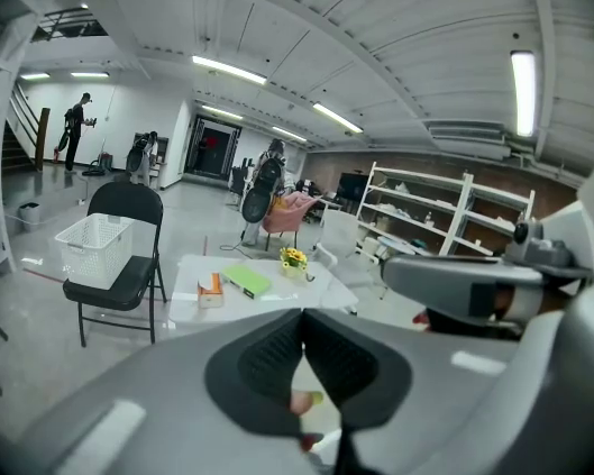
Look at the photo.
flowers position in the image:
(293, 261)
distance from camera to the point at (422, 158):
3.0 meters
